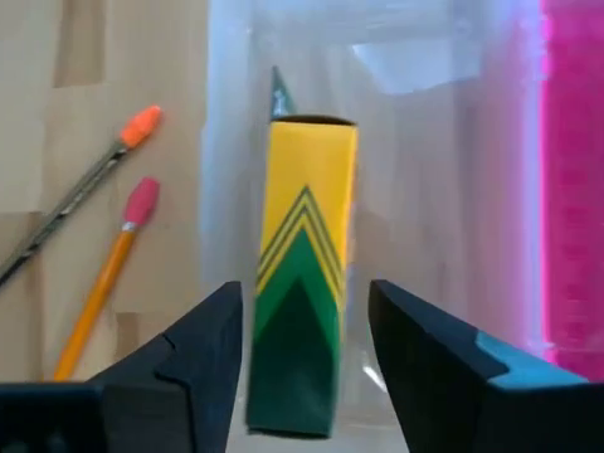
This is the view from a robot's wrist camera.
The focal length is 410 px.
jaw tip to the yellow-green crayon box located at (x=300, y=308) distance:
0.6 centimetres
